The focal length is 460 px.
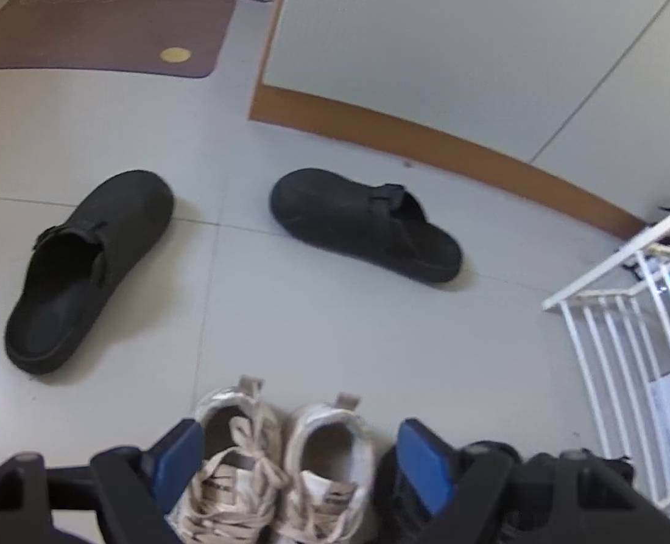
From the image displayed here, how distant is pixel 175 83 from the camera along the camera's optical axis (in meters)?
0.731

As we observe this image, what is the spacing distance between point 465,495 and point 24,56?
0.985 meters

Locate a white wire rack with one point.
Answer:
(669, 342)

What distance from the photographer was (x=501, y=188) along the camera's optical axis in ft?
2.749

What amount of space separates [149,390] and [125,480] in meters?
0.430

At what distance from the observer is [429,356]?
1.969 feet

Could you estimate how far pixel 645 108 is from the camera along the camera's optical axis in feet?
1.982

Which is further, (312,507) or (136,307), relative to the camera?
(136,307)

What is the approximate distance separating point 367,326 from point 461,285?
18.7 centimetres

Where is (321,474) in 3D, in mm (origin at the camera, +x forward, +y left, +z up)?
(430, 11, -205)

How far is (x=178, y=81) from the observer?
2.413 feet

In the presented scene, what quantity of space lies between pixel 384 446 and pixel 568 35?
620 millimetres

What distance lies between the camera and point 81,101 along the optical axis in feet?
2.135

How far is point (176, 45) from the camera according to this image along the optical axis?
779 mm

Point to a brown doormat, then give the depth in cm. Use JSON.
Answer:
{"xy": [97, 35], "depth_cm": 74.4}

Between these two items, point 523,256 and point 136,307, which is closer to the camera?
point 136,307

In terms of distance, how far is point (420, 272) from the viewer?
63.7 centimetres

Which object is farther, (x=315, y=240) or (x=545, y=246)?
(x=545, y=246)

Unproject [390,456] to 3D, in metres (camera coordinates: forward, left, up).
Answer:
(0.465, -0.063, -0.199)
